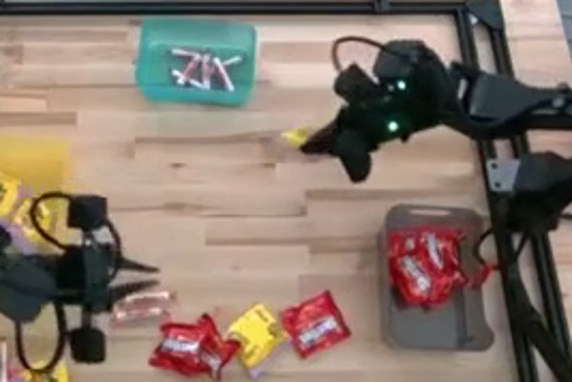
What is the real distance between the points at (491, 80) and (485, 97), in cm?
2.5
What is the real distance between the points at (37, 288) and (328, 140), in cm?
43.7
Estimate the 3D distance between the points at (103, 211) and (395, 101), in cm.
39.1
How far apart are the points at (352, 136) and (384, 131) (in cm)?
6.0
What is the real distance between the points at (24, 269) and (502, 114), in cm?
55.4
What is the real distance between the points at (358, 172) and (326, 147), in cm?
9.3
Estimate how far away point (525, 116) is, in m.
0.774
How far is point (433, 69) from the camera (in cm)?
79.0
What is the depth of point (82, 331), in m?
0.765
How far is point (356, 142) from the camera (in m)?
0.834
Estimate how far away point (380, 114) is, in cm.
87.6
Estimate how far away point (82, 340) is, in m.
0.763
